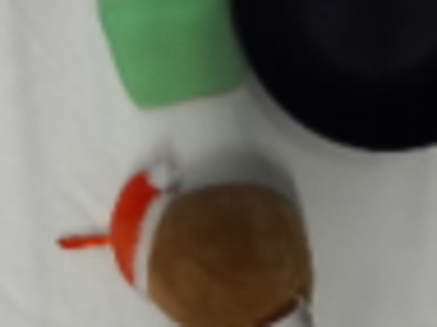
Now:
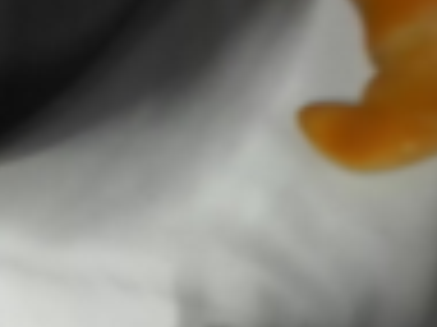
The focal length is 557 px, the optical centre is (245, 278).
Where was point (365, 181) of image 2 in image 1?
out of view
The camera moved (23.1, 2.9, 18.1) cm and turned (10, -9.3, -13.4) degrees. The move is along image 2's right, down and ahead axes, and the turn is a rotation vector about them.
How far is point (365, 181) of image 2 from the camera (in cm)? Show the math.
Same point in image 1: out of view, so can't triangulate
Estimated depth ≈ 15.6 cm
